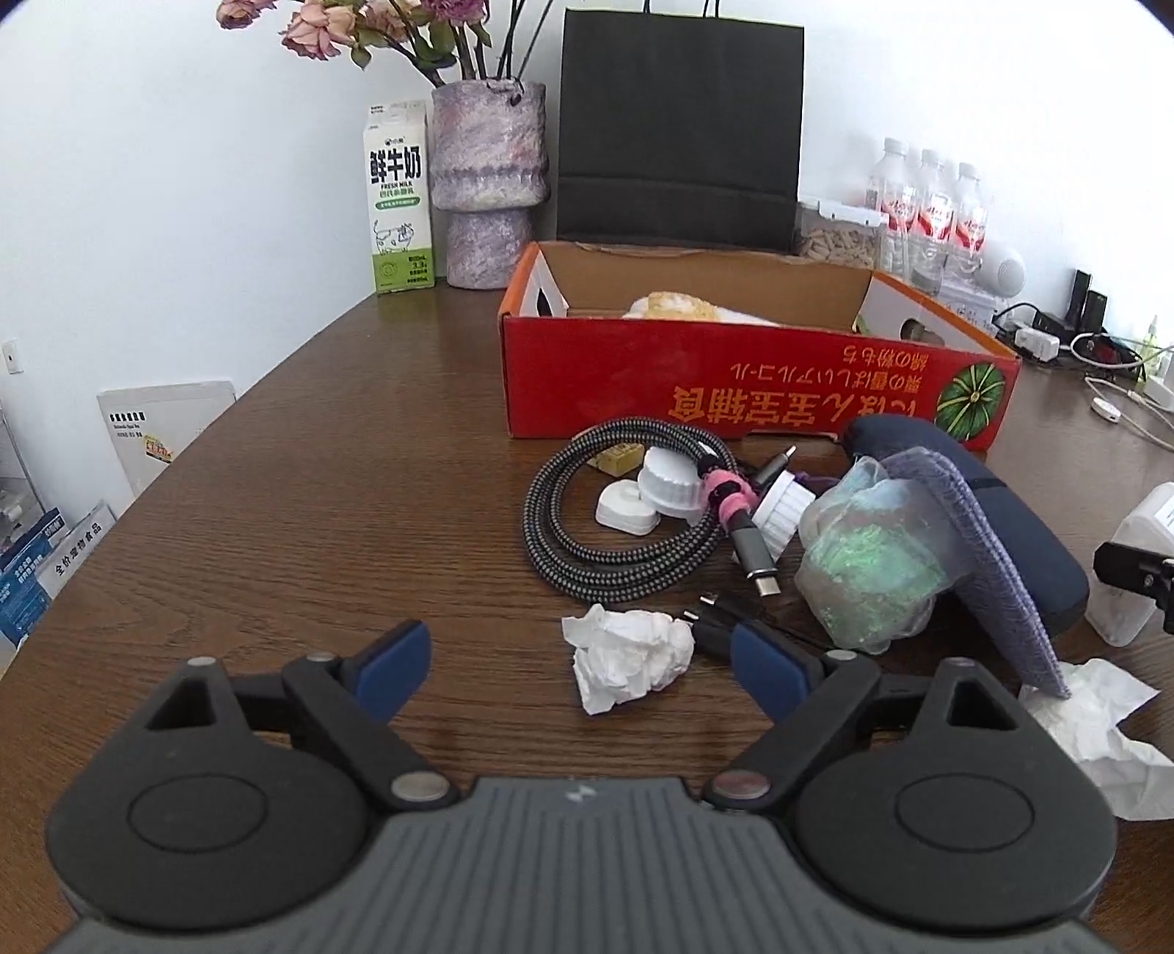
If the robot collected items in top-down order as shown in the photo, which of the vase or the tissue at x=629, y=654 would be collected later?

the tissue

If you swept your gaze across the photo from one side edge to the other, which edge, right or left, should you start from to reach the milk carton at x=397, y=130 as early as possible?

left

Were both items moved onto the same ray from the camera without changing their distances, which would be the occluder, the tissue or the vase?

the tissue

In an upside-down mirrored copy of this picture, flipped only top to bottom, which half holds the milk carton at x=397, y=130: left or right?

left

